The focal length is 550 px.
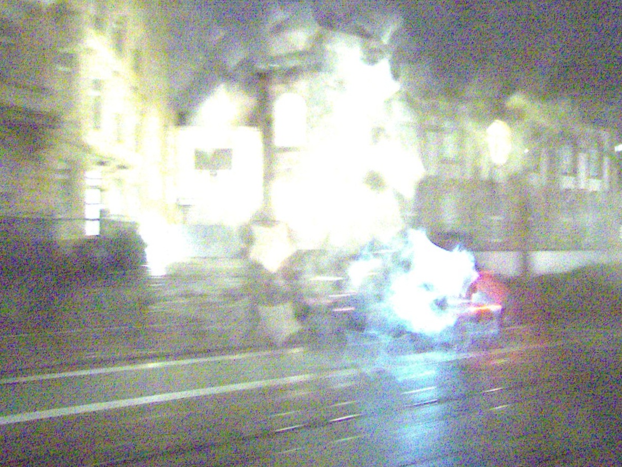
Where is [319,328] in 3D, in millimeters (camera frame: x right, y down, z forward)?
(154, 1587, 9487)

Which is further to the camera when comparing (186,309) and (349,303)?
(186,309)

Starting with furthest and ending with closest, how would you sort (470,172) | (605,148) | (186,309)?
(605,148)
(470,172)
(186,309)

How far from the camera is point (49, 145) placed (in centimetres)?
1855

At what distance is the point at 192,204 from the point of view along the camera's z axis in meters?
38.7

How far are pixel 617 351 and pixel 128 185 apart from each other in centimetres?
2497

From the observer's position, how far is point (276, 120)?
2273 cm

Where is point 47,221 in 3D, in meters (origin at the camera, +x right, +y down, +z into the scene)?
(-8.51, -0.37, 17.85)

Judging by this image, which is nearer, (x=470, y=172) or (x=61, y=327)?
(x=61, y=327)

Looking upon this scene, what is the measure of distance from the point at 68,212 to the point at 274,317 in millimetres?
10790

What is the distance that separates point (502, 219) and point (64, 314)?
2251cm

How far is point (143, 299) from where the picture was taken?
11.7 m

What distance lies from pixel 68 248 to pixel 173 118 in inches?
784

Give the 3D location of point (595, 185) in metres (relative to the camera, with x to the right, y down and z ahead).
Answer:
(16.19, -2.62, 30.80)

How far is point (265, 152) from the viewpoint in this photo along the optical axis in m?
22.7

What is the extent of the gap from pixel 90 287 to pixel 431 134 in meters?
16.7

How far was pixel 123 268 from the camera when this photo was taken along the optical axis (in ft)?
62.0

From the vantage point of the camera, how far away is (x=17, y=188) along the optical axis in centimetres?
1732

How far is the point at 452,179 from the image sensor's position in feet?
83.1

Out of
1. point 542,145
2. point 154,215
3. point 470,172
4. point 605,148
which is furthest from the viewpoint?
point 154,215

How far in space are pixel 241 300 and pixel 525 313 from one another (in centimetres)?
610

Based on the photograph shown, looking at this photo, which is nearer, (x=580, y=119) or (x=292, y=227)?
(x=292, y=227)

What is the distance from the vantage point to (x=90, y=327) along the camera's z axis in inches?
349
